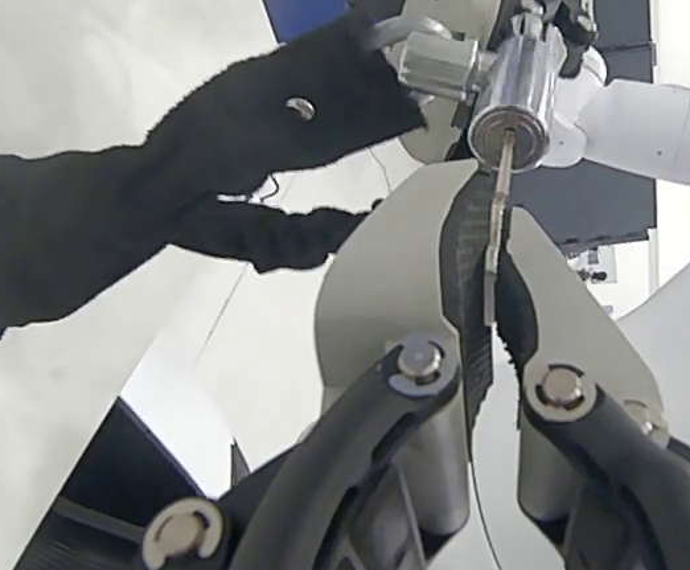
From where the picture was taken, the lock at [524, 93] is about 13.1 cm away.
The distance between the lens and the spot at [228, 353] is 169.6 cm.
The distance from the camera to the spot at [434, 265] is 11.1 cm.
Between the spot at [70, 452] and the spot at [344, 316], the nearer to the camera turns out to be the spot at [344, 316].
